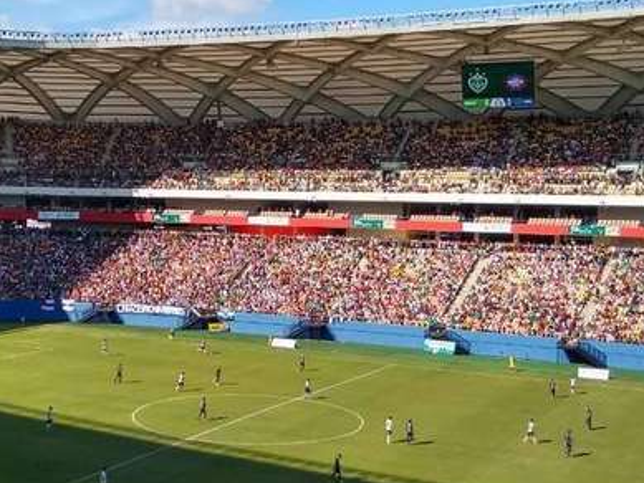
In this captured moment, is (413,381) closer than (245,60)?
Yes

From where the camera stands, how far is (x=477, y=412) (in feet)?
140

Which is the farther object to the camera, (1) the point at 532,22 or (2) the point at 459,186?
(2) the point at 459,186

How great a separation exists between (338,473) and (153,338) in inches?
1247

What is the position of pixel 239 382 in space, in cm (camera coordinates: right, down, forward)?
(-416, 705, 4779)

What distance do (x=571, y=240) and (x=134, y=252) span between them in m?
32.5

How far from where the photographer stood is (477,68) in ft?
195

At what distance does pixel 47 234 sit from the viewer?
7750 cm

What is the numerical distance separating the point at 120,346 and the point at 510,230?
26.6 metres

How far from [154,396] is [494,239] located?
31.3 metres

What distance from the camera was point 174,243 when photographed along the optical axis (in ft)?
244

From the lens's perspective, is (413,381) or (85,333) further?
(85,333)

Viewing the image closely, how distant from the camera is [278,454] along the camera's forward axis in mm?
35340

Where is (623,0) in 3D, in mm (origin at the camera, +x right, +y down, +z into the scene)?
(15613, -12587, 51242)

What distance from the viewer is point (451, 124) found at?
7309 cm

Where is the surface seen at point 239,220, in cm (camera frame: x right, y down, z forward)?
(-641, -160, 7346)

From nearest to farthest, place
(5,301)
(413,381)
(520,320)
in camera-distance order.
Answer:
1. (413,381)
2. (520,320)
3. (5,301)

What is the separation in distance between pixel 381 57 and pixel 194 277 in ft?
68.5

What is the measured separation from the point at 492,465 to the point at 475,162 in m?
37.0

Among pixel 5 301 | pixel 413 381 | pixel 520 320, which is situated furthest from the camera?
pixel 5 301

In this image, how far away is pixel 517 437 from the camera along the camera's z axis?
1518 inches

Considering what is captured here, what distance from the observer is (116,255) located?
74.6 metres

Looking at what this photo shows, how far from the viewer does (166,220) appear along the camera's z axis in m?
75.8
